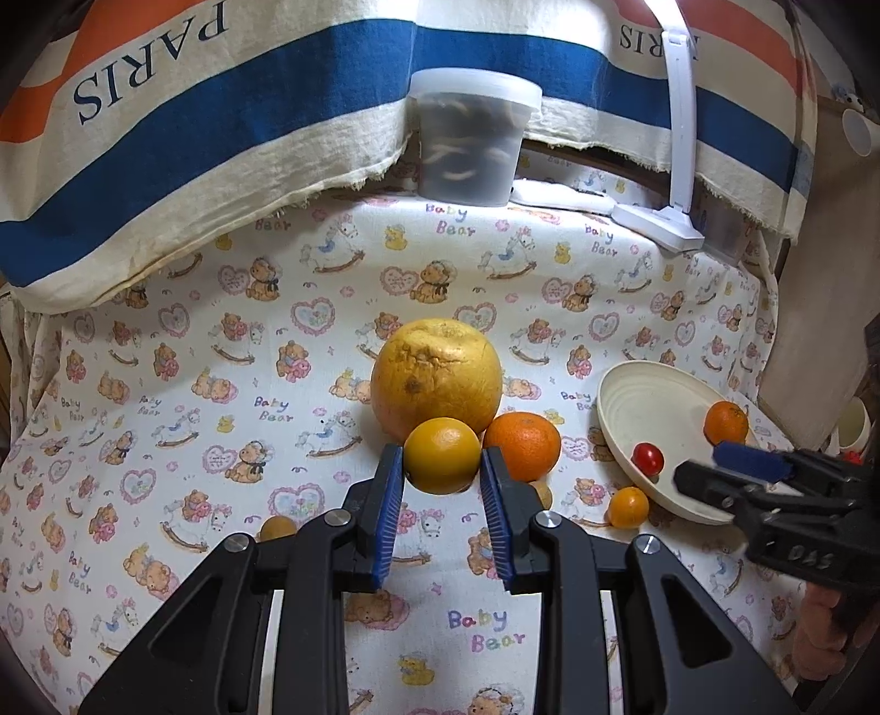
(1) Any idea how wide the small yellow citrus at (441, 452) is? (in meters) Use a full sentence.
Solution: To grasp the small yellow citrus at (441, 452), the gripper must open about 0.027 meters.
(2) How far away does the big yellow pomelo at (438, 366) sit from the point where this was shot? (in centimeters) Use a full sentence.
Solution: The estimated depth of the big yellow pomelo at (438, 366) from the camera is 19.0 centimeters.
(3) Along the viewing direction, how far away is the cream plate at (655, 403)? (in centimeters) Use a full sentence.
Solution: The cream plate at (655, 403) appears at a camera distance of 28.3 centimeters.
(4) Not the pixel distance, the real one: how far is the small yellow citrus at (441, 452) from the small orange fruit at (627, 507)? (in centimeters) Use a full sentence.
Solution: The distance of the small yellow citrus at (441, 452) from the small orange fruit at (627, 507) is about 14.2 centimeters.
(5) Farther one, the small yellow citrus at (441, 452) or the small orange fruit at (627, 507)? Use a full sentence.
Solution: Ranking the small yellow citrus at (441, 452) and the small orange fruit at (627, 507) by depth, the farther comes out as the small orange fruit.
